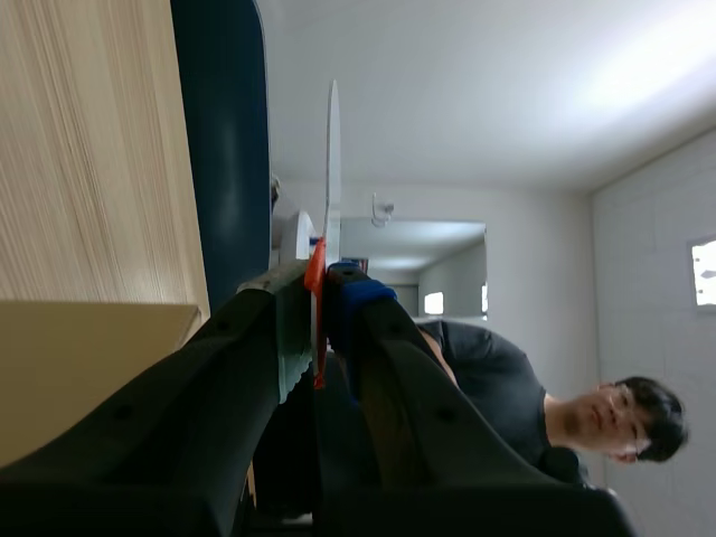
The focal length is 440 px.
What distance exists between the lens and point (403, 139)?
203.9 centimetres

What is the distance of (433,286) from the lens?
2.871m

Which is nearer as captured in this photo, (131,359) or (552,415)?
(131,359)

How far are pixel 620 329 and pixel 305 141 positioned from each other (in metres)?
1.920

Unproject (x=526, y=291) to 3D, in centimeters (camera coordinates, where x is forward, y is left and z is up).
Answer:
(254.0, -93.8, -14.8)

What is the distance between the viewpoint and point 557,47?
1365 mm

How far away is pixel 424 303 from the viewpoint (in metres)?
2.864

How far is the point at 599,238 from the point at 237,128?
2.508 m

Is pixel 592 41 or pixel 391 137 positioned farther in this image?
pixel 391 137

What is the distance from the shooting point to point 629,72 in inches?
57.99

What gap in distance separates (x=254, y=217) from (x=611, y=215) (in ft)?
7.855

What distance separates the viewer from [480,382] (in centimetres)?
107.5

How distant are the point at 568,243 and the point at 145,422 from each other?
281.1 centimetres

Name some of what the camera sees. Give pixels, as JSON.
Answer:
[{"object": "paddle", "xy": [332, 168]}]

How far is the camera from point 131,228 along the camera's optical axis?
347 mm

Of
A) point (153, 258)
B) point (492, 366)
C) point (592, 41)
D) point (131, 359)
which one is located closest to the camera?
point (131, 359)

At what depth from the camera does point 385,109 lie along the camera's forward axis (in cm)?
178.8

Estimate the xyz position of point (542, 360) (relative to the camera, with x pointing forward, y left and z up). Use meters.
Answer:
(2.496, -1.014, -0.543)
